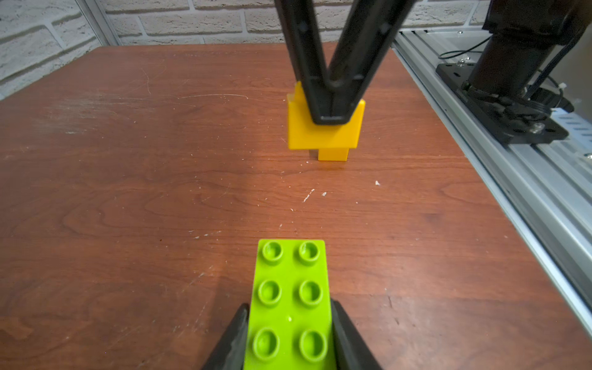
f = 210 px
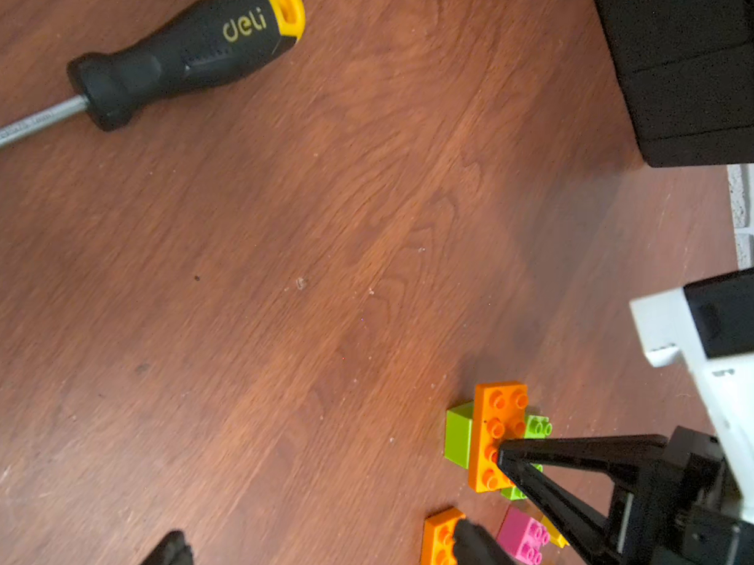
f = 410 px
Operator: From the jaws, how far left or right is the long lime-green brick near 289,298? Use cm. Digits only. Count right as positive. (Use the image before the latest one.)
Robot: -0.1
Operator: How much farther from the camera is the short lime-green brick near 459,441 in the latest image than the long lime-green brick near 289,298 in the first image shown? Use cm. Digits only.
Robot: 18.2
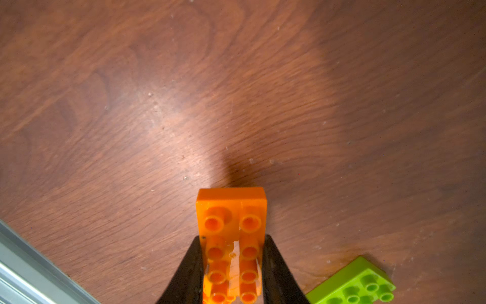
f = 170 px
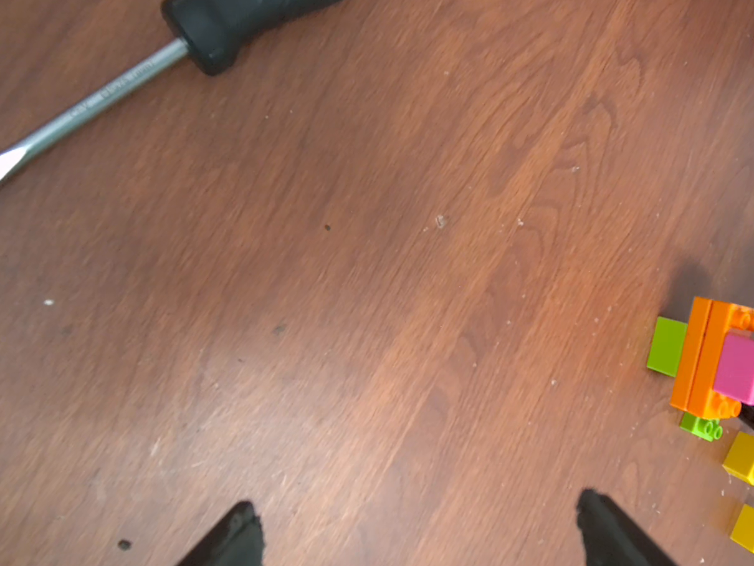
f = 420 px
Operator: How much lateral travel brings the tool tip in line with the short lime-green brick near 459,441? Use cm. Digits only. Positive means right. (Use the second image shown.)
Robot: 8.5
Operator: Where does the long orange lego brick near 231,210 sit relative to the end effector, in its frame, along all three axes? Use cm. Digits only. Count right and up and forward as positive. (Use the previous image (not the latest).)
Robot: -0.2, 2.8, -0.3
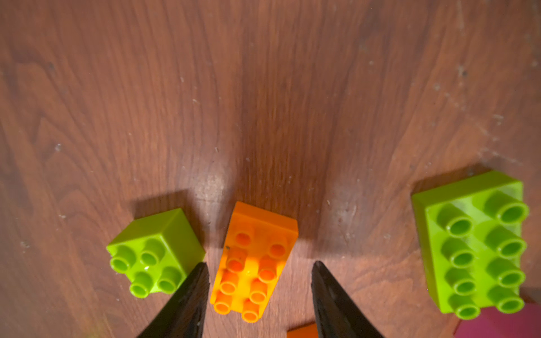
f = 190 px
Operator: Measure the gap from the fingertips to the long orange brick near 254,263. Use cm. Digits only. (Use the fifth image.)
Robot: 0.9
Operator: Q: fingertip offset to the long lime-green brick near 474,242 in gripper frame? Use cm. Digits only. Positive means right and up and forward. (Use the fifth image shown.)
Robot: 8.7, 2.7, -0.5
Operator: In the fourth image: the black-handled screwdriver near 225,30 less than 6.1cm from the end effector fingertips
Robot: nope
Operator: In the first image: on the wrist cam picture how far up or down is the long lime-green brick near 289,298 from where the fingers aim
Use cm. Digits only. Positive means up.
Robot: 1.1
